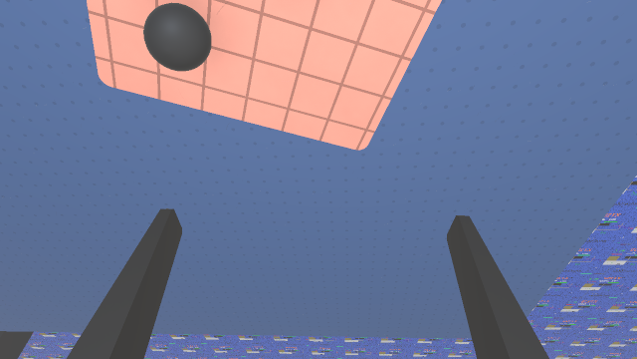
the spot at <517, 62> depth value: 14.0 inches.
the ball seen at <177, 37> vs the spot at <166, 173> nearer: The ball seen at <177, 37>.
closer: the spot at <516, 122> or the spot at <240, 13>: The spot at <240, 13>.
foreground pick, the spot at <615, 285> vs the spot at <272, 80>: The spot at <272, 80>.
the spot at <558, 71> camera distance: 14.1 inches.
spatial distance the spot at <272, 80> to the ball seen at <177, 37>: 4.2 inches.
